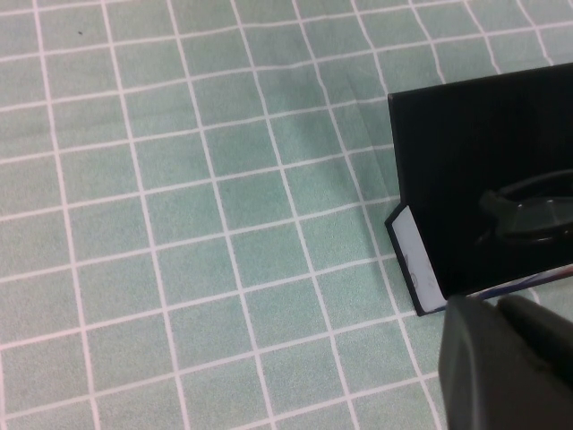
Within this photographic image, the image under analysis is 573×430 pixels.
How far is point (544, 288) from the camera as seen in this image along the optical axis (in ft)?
1.137

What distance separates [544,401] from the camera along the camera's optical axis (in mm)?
70

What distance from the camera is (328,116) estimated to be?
0.379m

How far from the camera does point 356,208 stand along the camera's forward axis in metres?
0.355

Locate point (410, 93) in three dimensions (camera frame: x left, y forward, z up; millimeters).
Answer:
(-72, 310, 74)

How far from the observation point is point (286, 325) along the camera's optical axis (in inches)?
12.69

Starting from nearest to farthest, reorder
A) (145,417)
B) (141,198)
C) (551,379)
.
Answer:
1. (551,379)
2. (145,417)
3. (141,198)

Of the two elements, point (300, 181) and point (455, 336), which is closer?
point (455, 336)

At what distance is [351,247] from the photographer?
0.344 meters

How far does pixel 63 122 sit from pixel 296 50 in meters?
0.170

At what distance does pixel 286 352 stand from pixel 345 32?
0.241 meters

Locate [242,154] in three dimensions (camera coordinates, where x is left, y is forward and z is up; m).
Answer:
(0.028, 0.362, 0.046)

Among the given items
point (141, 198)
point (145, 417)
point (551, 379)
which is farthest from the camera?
point (141, 198)

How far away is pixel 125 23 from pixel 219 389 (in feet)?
0.865

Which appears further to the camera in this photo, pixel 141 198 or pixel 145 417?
pixel 141 198

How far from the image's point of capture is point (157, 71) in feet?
1.244

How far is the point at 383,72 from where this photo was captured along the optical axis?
398 millimetres

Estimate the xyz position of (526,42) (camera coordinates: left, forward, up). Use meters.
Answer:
(-0.188, 0.421, 0.140)

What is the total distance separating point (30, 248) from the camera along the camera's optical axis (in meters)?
0.325

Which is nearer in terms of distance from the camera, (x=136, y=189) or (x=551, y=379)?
(x=551, y=379)

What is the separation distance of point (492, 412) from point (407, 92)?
0.267m

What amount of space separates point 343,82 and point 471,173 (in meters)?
0.123

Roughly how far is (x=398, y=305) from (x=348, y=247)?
0.047 metres
